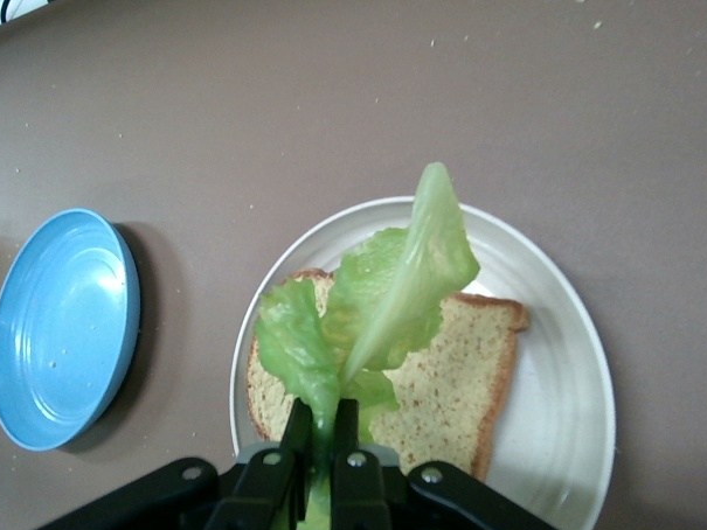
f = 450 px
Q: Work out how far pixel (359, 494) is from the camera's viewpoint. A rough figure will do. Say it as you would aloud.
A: ten centimetres
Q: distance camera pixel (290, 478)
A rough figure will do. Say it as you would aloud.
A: eleven centimetres
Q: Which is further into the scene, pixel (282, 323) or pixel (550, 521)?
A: pixel (550, 521)
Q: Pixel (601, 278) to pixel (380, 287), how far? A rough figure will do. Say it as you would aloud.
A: twelve centimetres
